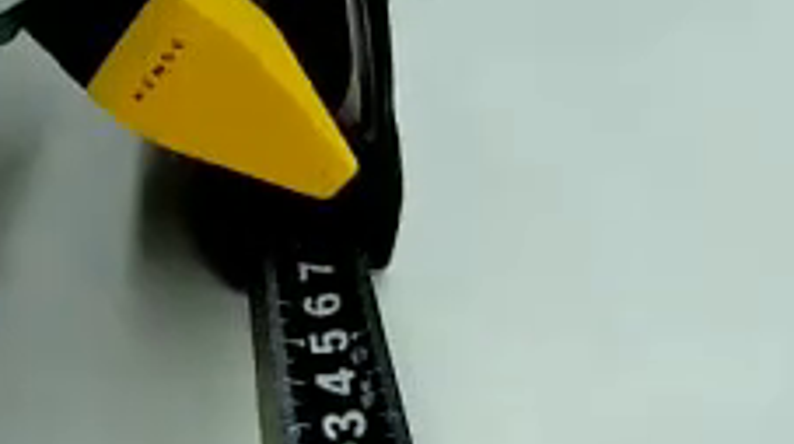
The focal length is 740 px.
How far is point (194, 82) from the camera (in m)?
0.126
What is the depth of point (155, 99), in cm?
12.6
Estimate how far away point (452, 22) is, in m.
0.267
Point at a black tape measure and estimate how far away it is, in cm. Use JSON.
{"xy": [323, 354], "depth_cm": 14.9}
